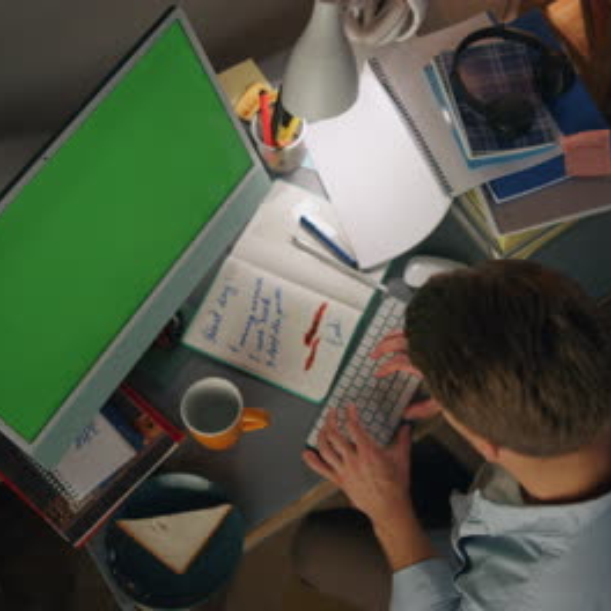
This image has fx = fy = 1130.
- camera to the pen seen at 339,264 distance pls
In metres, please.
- 1.586 m
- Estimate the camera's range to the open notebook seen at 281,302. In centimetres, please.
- 155.7 cm
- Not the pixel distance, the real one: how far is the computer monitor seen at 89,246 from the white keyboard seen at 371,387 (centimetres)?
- 44.0 cm
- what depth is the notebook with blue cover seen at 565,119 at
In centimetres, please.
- 157.8 cm
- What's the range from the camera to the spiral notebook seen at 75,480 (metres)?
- 1.423 m
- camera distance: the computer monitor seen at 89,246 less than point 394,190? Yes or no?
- yes
